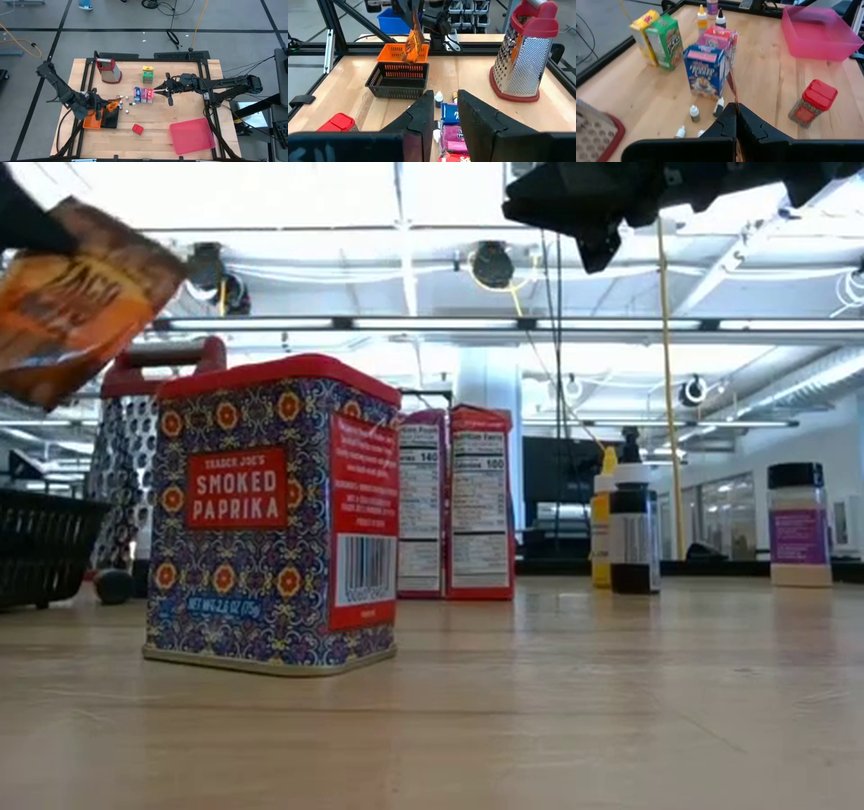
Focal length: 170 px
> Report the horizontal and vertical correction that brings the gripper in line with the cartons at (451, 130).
right: 2.4 centimeters, then down: 11.8 centimeters
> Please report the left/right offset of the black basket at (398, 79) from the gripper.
left: 10.0 centimeters
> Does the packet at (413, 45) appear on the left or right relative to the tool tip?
left
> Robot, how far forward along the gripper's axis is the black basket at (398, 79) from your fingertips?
approximately 38.5 centimeters
